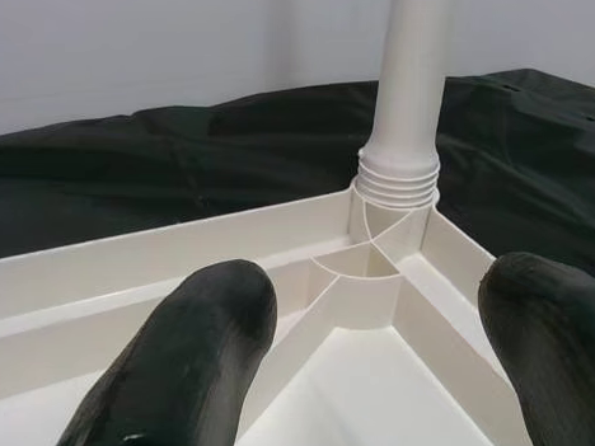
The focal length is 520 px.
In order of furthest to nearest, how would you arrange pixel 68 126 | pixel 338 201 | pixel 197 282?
pixel 68 126, pixel 338 201, pixel 197 282

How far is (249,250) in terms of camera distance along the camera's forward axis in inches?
11.80

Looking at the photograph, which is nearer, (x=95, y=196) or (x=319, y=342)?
(x=319, y=342)

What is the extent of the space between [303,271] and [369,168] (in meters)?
0.077

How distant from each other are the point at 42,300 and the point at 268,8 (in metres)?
0.328

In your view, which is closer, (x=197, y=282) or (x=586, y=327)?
(x=586, y=327)

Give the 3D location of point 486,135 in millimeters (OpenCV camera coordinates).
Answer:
(196, -91, 521)

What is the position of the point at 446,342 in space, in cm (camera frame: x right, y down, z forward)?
(7.2, 5.8, 24.0)

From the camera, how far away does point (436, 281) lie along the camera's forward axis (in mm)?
292

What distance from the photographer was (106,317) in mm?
234

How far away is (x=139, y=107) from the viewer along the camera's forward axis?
443 mm

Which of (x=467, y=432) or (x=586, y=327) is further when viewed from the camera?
(x=467, y=432)

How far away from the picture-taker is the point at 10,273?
0.252 m

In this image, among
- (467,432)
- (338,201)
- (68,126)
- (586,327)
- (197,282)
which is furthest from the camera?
(68,126)

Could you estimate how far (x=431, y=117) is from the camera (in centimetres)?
28.2

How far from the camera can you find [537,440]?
0.076m

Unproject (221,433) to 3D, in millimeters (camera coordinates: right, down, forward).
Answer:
(-11, 30, 71)

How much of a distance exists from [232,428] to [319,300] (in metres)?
0.173

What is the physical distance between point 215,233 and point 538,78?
22.09 inches

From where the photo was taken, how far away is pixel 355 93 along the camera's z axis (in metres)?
0.522

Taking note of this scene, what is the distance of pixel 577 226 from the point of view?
379 millimetres

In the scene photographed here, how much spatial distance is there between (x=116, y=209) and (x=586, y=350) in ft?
1.134

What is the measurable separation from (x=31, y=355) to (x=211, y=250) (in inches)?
4.06
